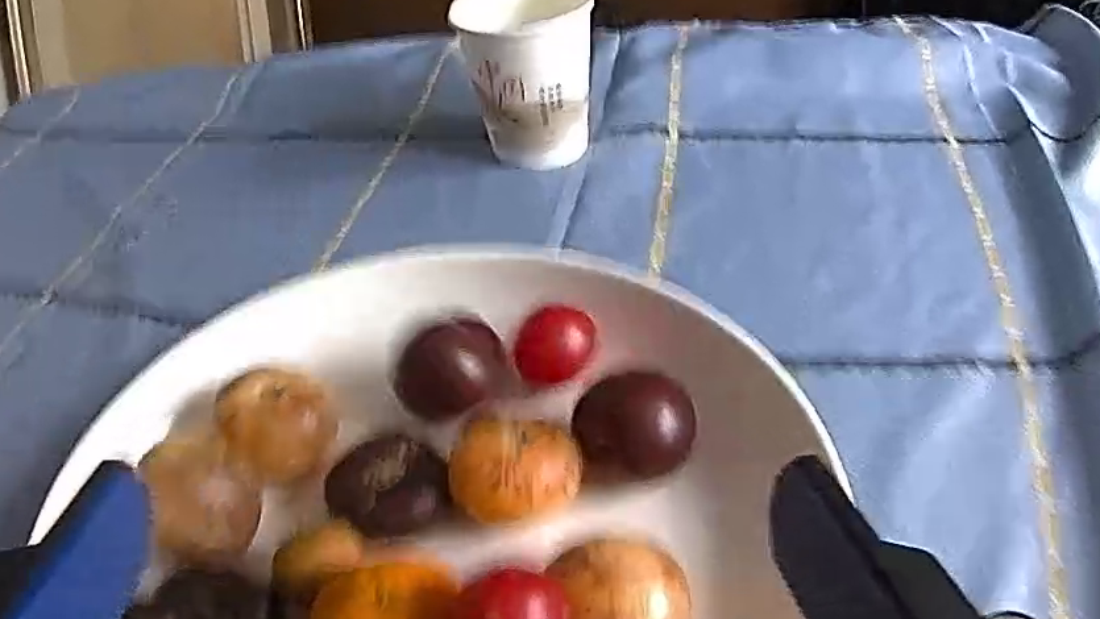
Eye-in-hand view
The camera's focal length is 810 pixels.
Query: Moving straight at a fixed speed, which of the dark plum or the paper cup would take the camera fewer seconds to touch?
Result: the dark plum
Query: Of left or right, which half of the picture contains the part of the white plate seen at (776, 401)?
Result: right
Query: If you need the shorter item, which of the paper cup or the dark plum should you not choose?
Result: the paper cup
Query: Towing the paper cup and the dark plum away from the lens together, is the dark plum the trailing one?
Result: yes
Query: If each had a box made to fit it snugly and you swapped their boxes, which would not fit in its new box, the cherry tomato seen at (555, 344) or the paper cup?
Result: the paper cup
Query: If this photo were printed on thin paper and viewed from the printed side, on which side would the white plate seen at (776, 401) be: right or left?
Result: right
